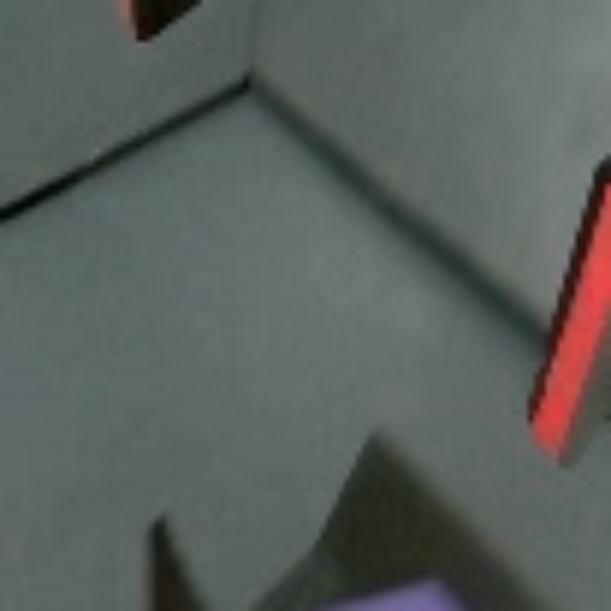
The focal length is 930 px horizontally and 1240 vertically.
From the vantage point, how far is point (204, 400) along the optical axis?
392 millimetres

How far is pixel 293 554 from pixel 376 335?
0.105 metres

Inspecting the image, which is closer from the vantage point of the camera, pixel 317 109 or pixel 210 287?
pixel 210 287

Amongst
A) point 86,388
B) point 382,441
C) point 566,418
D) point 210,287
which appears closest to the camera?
point 566,418

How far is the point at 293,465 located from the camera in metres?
0.376

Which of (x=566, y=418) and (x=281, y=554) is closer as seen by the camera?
(x=566, y=418)

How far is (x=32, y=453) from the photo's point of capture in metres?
0.364

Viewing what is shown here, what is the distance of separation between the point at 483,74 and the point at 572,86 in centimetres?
4.4

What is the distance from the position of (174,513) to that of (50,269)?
0.125 metres

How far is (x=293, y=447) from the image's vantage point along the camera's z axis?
0.381m

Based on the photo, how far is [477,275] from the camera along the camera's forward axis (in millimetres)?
458

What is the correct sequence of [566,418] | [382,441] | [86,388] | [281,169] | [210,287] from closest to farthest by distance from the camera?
[566,418]
[382,441]
[86,388]
[210,287]
[281,169]

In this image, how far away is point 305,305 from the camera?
0.434 m

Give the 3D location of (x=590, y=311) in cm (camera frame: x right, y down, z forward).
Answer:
(4.4, 0.1, 14.5)

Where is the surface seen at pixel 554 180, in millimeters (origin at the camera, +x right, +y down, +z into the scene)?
(117, -44, 440)

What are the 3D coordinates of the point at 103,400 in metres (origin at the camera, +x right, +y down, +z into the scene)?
(-0.084, 0.030, 0.386)

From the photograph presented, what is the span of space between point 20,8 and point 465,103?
22.1 centimetres

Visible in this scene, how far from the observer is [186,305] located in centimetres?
42.6

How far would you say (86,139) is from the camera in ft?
1.534

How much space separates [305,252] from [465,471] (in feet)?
0.398

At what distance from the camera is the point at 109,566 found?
1.107 ft

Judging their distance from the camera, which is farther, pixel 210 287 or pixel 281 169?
pixel 281 169

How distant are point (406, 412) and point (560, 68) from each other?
0.151 meters
